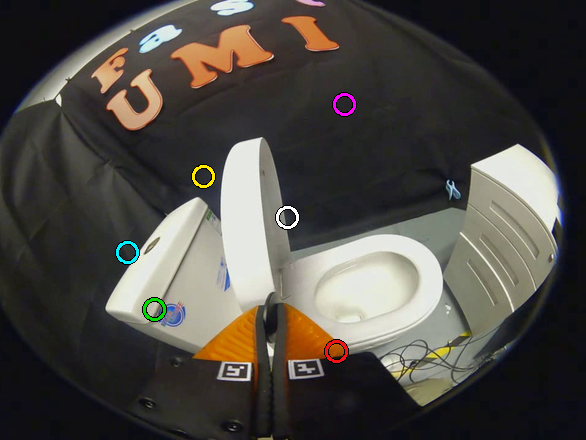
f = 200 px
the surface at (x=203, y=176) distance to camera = 94.7 centimetres
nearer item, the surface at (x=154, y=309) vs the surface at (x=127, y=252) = The surface at (x=154, y=309)
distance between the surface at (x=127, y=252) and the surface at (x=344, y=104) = 135.3 centimetres
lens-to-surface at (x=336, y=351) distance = 7.6 centimetres
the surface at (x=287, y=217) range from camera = 121.3 centimetres
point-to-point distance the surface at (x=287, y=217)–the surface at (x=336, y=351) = 114.3 centimetres
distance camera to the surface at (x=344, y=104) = 73.8 centimetres
